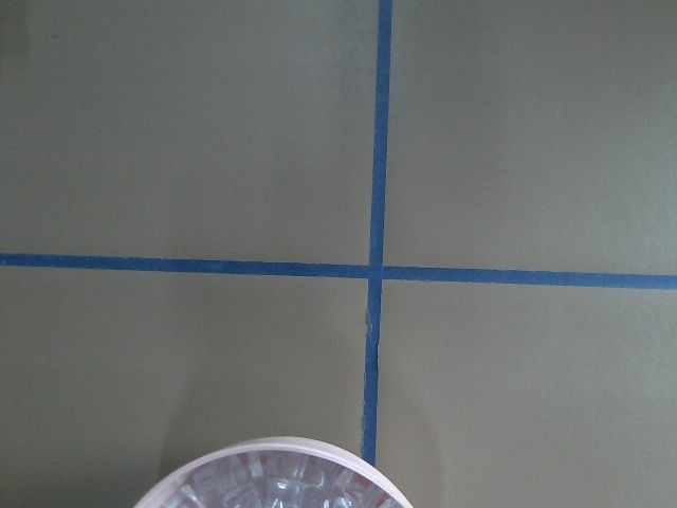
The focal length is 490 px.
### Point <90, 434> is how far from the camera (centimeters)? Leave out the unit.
37.0

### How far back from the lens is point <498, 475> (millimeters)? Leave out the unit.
352

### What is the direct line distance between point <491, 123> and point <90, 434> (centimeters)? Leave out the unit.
38.3

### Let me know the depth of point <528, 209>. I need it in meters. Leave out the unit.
0.361

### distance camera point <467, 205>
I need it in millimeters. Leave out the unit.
364

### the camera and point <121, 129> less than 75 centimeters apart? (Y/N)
Y

